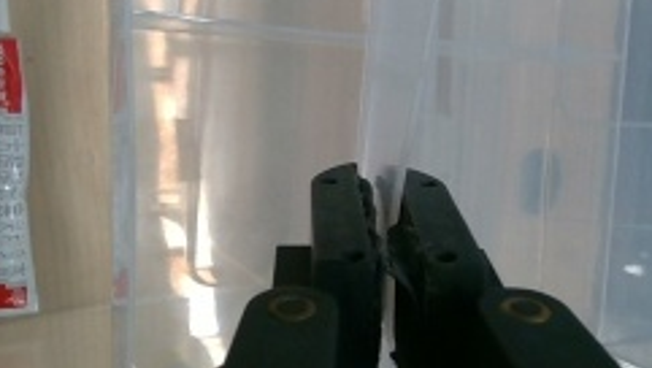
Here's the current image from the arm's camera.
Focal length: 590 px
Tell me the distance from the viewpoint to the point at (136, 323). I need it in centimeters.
29
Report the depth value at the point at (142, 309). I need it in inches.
11
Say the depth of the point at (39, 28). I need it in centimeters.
25
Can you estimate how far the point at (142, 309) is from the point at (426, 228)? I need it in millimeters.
236
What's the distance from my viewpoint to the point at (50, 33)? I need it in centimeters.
25
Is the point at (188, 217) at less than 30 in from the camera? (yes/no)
yes
